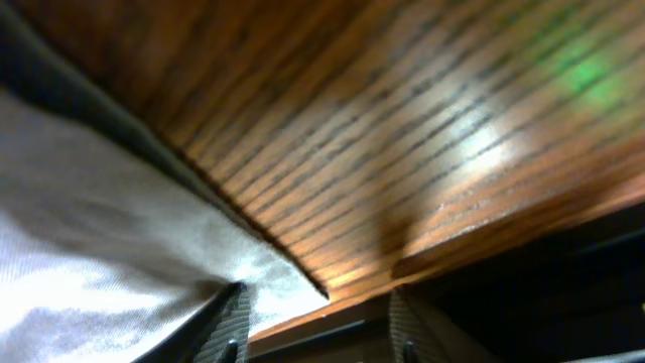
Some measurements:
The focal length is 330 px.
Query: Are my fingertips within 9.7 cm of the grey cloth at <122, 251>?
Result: yes
